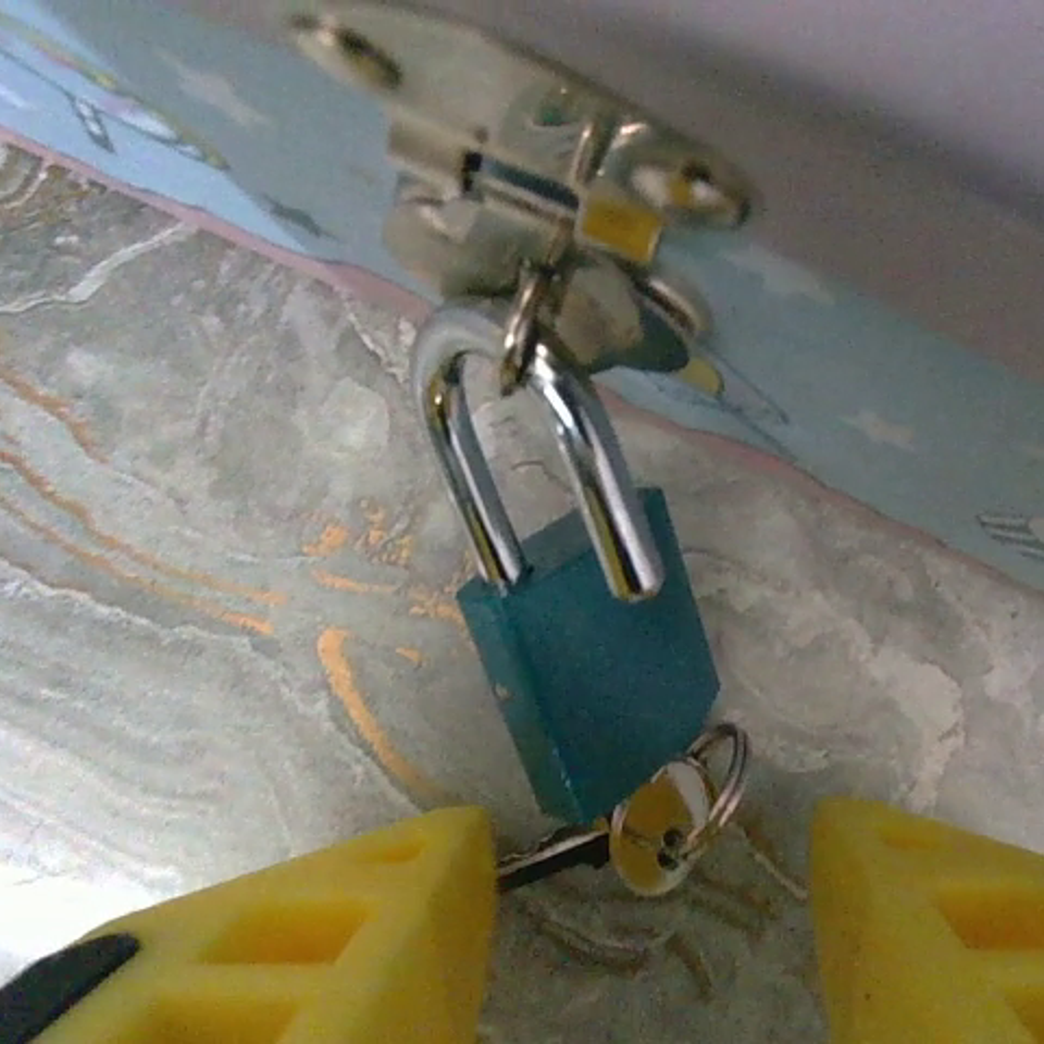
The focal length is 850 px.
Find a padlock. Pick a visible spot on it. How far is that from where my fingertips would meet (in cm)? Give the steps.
Where the fingertips would meet: at (651, 844), depth ≈ 9.3 cm
Padlock: at (583, 620), depth ≈ 8.2 cm
Ahead = object depth − fingertip depth = 8.2 − 9.3 = -1.1 cm
Right of the fingertips ≈ -0.7 cm
Down from the fingertips ≈ -2.6 cm
Distance = √(ahead² + right² + down²) = √((-1.1)² + (-0.7)² + (-2.6)²) = 2.9 cm
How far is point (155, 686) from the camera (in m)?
0.097
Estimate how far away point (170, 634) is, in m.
0.097
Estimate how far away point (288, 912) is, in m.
0.071
